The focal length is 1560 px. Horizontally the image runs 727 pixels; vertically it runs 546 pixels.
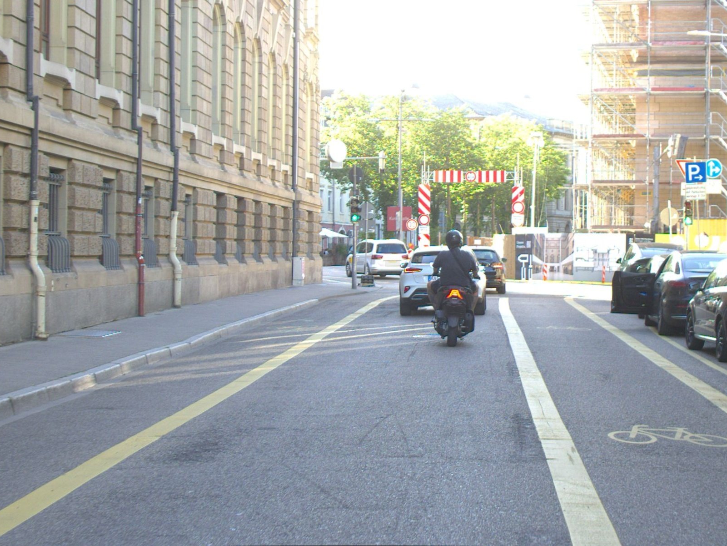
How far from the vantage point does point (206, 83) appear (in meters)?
36.5

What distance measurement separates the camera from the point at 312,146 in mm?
54771

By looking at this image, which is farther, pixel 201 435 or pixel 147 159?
pixel 147 159

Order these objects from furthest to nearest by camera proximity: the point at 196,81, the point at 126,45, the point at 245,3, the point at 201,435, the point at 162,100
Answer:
the point at 245,3, the point at 196,81, the point at 162,100, the point at 126,45, the point at 201,435

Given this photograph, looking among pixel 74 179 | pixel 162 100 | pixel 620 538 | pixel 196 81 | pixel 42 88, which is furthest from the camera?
pixel 196 81

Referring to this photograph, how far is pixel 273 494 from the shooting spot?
372 inches

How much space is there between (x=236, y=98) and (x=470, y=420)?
28.2 meters

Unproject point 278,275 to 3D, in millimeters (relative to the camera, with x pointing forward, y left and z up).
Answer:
(47323, 2584, -74)

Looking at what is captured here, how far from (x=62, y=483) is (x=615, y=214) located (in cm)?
6934

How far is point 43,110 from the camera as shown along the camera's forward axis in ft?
72.7

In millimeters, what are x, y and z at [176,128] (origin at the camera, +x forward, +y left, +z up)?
(32630, 3919, 2997)

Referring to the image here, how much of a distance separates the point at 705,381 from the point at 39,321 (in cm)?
960

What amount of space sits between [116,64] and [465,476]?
19951 mm

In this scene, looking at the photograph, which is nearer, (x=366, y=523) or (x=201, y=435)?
(x=366, y=523)

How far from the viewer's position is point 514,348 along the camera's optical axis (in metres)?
22.4

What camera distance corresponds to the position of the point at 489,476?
1018 centimetres

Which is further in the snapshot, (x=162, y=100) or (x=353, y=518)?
(x=162, y=100)

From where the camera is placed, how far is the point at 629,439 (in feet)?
40.4

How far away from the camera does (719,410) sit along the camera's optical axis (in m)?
14.8

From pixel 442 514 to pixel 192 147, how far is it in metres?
27.3

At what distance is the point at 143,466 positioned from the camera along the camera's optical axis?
35.1 feet

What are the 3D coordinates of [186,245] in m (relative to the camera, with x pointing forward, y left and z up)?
(33.11, 3.77, 0.59)

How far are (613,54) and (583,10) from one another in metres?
2.43
